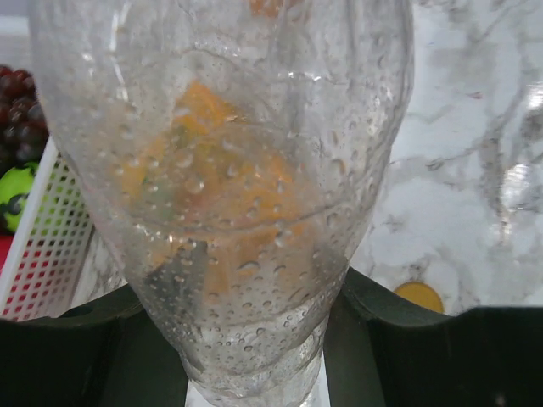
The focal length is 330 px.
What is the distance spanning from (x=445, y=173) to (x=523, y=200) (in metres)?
0.060

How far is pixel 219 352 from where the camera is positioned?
0.065 m

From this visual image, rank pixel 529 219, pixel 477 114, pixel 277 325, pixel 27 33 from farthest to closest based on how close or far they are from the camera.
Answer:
1. pixel 27 33
2. pixel 477 114
3. pixel 529 219
4. pixel 277 325

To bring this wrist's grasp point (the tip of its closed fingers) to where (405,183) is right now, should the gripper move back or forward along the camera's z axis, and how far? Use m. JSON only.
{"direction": "forward", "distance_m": 0.138}

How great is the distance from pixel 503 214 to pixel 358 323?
247 millimetres

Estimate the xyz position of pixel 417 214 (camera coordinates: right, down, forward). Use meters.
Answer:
(0.122, 0.006, 0.280)

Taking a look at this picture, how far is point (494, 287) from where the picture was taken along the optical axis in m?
0.254

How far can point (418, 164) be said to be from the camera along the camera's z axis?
0.939ft

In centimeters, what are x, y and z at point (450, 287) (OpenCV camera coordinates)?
(14.1, 6.3, 26.3)

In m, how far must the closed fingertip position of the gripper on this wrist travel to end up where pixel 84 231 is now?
0.297

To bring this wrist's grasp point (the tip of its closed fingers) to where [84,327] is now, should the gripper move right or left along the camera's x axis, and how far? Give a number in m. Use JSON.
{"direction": "left", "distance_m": 0.026}

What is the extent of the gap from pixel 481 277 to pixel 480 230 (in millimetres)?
37

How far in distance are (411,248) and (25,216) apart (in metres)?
0.326

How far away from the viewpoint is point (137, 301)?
0.278ft

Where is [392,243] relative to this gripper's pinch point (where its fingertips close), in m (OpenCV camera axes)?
(0.107, 0.012, 0.133)

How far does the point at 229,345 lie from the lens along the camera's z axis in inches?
2.50

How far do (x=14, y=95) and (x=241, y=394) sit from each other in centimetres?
44.1

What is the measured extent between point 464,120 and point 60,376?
12.48 inches

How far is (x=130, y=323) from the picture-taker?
2.87 inches

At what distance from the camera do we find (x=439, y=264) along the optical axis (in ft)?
0.880

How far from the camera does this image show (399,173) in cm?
29.0

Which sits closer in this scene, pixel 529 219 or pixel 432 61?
pixel 529 219

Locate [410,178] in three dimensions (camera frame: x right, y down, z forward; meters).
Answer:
(0.118, -0.025, 0.286)

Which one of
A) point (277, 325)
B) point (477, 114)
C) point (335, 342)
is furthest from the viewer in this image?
point (477, 114)

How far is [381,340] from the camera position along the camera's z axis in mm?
58

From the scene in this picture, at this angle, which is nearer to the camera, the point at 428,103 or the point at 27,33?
the point at 428,103

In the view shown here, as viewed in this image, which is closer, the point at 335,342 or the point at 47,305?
the point at 335,342
